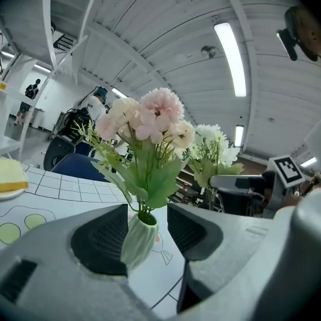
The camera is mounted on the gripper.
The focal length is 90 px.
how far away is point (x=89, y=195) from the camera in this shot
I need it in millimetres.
It's 264 mm away.
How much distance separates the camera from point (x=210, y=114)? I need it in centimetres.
Around 263.2 cm.
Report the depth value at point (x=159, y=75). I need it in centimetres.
It's about 179.6 cm away.
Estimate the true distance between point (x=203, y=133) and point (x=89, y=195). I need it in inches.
It's about 16.2 in.
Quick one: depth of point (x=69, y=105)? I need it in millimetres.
2377 mm.
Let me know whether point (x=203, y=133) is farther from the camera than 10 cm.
Yes.
